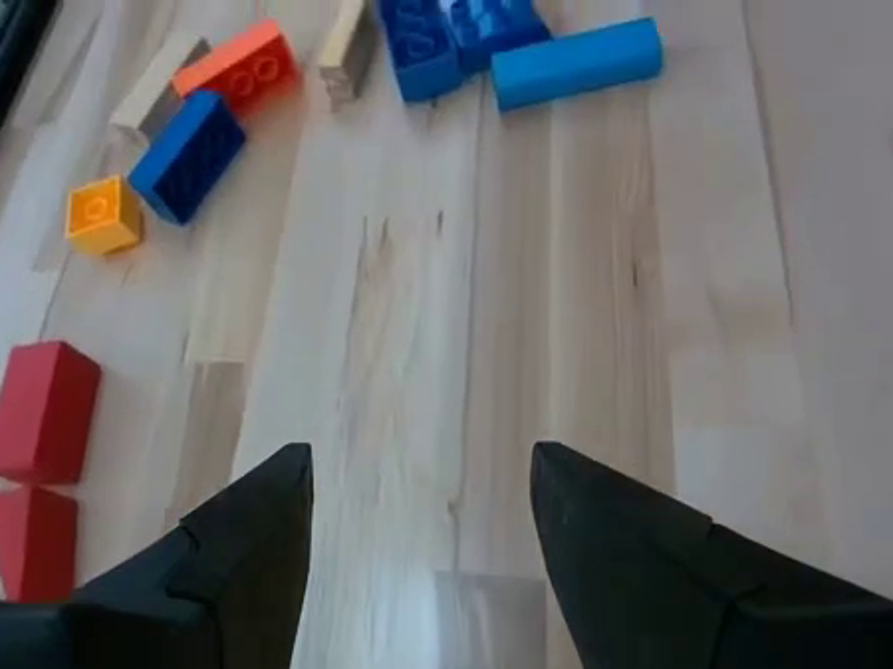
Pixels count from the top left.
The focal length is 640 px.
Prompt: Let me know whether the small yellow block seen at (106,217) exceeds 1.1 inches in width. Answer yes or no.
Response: Yes

